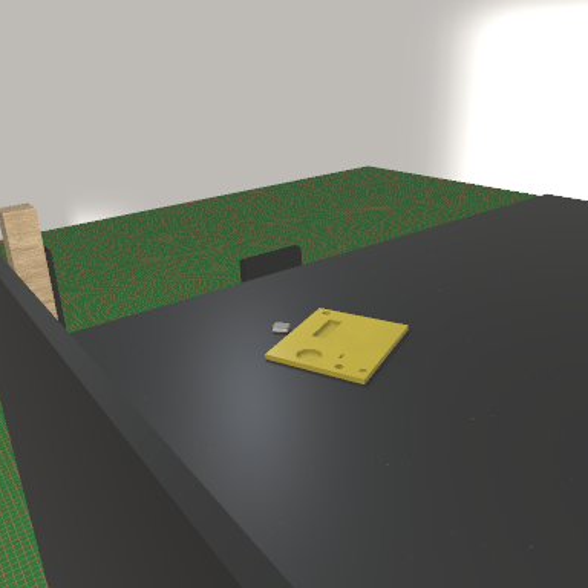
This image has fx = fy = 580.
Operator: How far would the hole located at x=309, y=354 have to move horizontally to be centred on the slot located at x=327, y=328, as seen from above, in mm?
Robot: ~106mm
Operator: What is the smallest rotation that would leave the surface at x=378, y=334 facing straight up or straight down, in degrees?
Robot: ~0°
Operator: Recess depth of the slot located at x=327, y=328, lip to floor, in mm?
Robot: ~8mm
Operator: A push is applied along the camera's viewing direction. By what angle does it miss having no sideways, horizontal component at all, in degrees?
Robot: ~67°
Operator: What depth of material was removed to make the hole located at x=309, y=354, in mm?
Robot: ~8mm
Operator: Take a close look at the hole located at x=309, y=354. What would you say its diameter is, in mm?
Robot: ~45mm
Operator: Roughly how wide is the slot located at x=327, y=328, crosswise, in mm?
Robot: ~26mm
